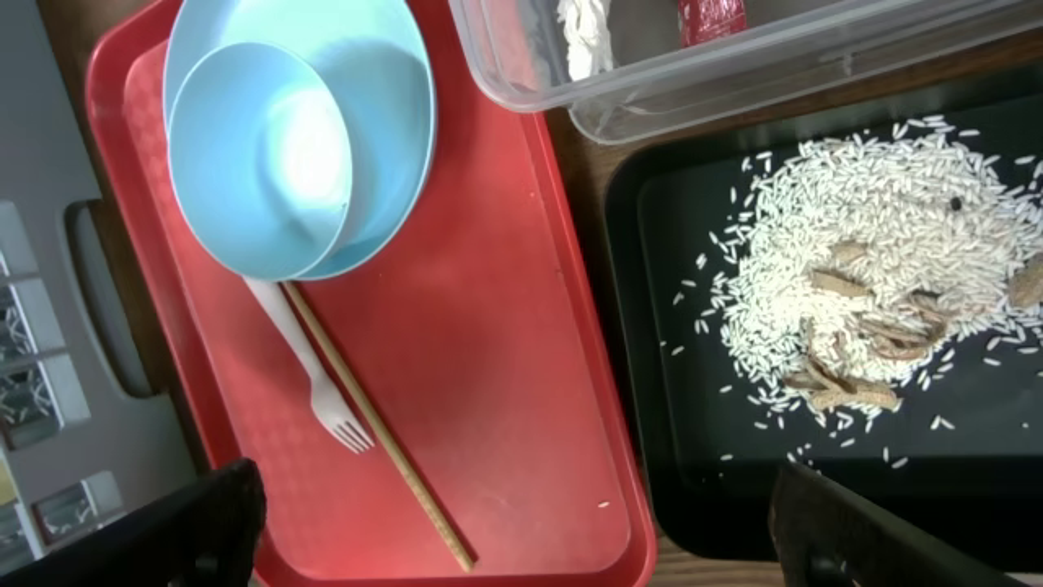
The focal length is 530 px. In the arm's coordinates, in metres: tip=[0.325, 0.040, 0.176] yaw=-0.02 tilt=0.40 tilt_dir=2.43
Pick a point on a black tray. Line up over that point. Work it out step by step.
Black tray: pixel (965, 489)
Where the gripper would land: (621, 315)
Offset right in the picture ≈ 0.150 m
Offset up in the picture ≈ -0.075 m
Picture right, in the arm's axes = (cos(yaw), sin(yaw)) = (cos(-0.02), sin(-0.02)) = (1.000, -0.020)
Picture up, in the arm's axes = (-sin(yaw), cos(yaw)) = (0.020, 1.000)
Move = offset right · picture right + offset up · picture up = 0.150 · (1.000, -0.020) + (-0.075) · (0.020, 1.000) = (0.148, -0.078) m
Goal = tip + move = (0.325, 0.040) + (0.148, -0.078) = (0.473, -0.038) m
Distance to move = √(0.148² + (-0.078)²) = 0.167 m
Already lined up (within 0.02 m)? 0.167 ≥ 0.02, so no
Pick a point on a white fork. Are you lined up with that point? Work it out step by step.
White fork: pixel (331, 410)
Where the gripper would land: (621, 315)
Offset right in the picture ≈ -0.181 m
Offset up in the picture ≈ -0.081 m
Picture right, in the arm's axes = (cos(yaw), sin(yaw)) = (cos(-0.02), sin(-0.02)) = (1.000, -0.020)
Picture up, in the arm's axes = (-sin(yaw), cos(yaw)) = (0.020, 1.000)
Move = offset right · picture right + offset up · picture up = -0.181 · (1.000, -0.020) + (-0.081) · (0.020, 1.000) = (-0.183, -0.077) m
Goal = tip + move = (0.325, 0.040) + (-0.183, -0.077) = (0.142, -0.037) m
Distance to move = √((-0.183)² + (-0.077)²) = 0.199 m
Lined up (within 0.02 m)? 0.199 ≥ 0.02, so no
